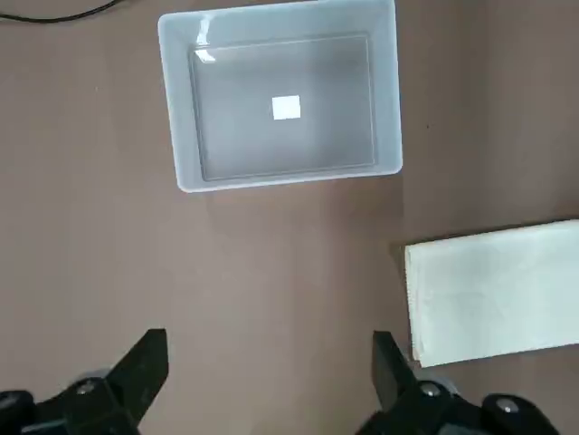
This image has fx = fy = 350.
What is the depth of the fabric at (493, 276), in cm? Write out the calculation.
Physical size ~ 22.6 cm
Edges: (487, 232), (505, 353)
Size in the image = sqrt((505 - 487)**2 + (353 - 232)**2) = 122 px
Depth = focal length * physical size / size in the image = 350 * 22.6 / 122 = 64.8 cm
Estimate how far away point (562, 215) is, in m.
0.61
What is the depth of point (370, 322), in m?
0.64
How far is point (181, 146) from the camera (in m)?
0.52
